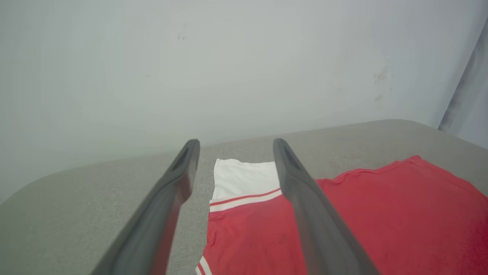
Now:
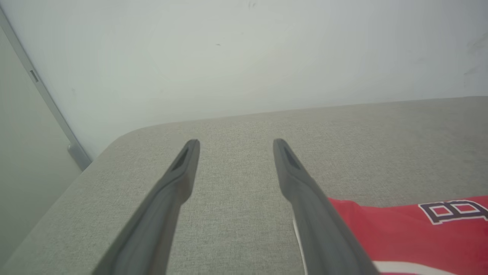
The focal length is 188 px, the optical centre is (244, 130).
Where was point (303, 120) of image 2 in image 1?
[234, 157]
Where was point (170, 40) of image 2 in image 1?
[88, 72]
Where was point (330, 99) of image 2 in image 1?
[266, 128]
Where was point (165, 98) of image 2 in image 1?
[85, 135]
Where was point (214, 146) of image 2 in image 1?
[132, 197]
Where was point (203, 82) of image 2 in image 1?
[131, 116]
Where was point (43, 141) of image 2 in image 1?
out of view
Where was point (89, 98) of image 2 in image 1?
out of view
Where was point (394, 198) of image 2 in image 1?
hidden
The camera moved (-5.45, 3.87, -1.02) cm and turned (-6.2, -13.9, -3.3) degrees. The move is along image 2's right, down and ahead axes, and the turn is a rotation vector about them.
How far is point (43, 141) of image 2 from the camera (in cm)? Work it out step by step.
Match in image 1: out of view, so can't triangulate
Estimated depth ≈ 60.6 cm
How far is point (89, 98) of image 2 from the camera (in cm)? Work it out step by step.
Match in image 1: out of view, so can't triangulate
Estimated depth ≈ 65.0 cm
